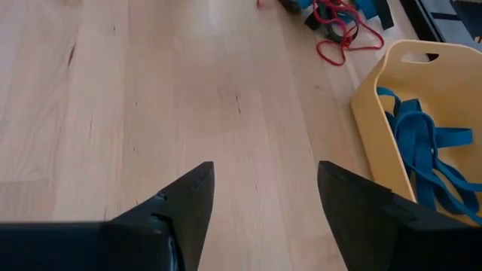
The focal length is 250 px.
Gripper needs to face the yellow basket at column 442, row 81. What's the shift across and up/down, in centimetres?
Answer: Needs 23.3cm to the right and 1.2cm up to point at the yellow basket.
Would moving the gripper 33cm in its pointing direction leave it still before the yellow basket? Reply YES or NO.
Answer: NO
